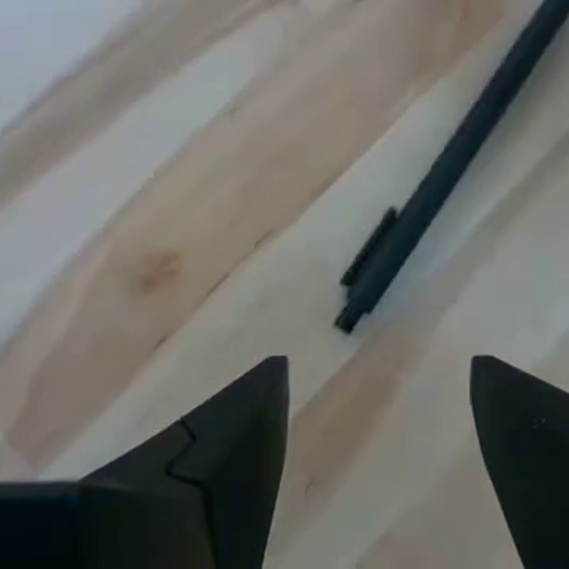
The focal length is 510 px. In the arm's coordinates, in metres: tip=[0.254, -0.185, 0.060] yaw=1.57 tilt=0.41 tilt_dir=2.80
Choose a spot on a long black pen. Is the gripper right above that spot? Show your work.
Long black pen: at (384, 253)
Where the gripper would land: (342, 354)
Error right in the picture ≈ 0.013 m
Error up in the picture ≈ 0.032 m
Picture right, in the arm's axes = (cos(yaw), sin(yaw)) = (cos(1.57), sin(1.57)) = (0.001, 1.000)
Picture up, in the arm's axes = (-sin(yaw), cos(yaw)) = (-1.000, 0.001)
Move = error right × picture right + error up × picture up = 0.013 × (0.001, 1.000) + 0.032 × (-1.000, 0.001) = (-0.032, 0.013) m
New position = tip + move = (0.254, -0.185) + (-0.032, 0.013) = (0.222, -0.172) m
Length of the move = √((-0.032)² + 0.013²) = 0.035 m
Lined up (within 0.02 m)? 0.035 ≥ 0.02, so no
